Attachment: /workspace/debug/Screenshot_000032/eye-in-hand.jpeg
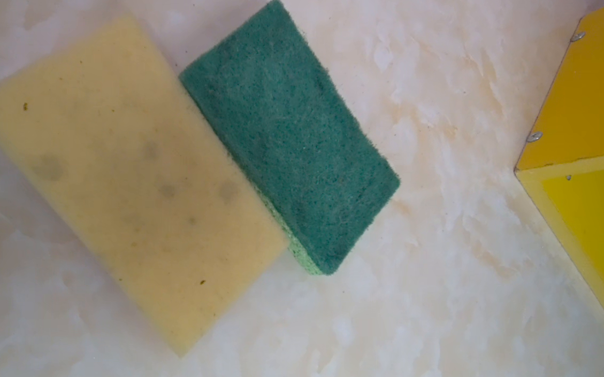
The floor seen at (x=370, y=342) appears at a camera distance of 21.6 centimeters.
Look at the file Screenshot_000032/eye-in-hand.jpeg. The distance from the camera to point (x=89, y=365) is 13.4 centimeters.
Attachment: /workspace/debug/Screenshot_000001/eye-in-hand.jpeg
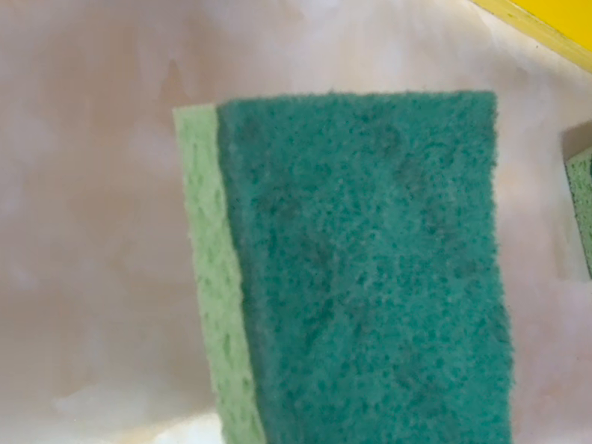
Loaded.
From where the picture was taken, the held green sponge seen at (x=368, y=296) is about 9.7 centimeters away.
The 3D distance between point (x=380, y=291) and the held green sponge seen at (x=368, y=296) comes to 0.3 centimeters.
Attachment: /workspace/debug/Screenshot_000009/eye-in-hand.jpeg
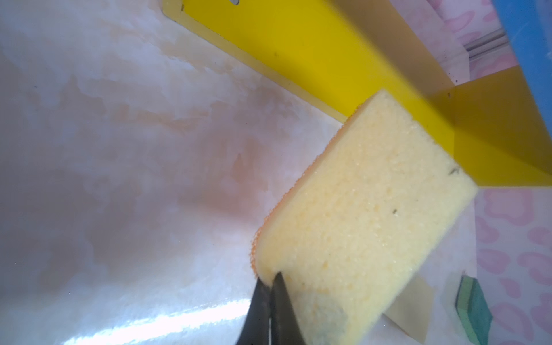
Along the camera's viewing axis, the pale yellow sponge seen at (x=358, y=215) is 9.0 centimeters out.
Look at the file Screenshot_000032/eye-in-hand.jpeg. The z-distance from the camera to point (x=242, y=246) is 15.7 centimeters.
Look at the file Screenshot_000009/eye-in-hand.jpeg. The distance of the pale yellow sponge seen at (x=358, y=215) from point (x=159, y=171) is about 12.7 centimeters.
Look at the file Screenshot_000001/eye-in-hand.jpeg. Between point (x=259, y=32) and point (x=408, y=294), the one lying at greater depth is point (x=259, y=32).
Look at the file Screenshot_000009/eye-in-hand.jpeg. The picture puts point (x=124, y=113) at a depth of 12.7 centimeters.
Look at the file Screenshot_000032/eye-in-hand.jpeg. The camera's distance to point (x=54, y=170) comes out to 12.2 centimeters.
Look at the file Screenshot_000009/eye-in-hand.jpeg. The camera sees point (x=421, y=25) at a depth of 36.6 centimeters.
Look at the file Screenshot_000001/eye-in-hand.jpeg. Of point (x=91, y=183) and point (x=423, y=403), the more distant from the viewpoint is point (x=91, y=183).
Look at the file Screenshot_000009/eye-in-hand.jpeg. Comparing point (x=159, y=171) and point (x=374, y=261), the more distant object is point (x=159, y=171).
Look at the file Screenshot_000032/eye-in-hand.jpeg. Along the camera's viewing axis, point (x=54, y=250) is 13.4 centimeters out.
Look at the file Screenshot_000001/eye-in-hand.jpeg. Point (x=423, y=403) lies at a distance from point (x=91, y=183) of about 11.1 centimeters.
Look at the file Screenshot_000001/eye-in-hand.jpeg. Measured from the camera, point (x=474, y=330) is 11.3 centimeters away.
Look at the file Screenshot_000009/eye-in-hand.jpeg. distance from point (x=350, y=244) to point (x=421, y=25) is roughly 47.6 centimeters
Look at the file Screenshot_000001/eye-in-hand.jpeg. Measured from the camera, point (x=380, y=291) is 9.9 centimeters away.
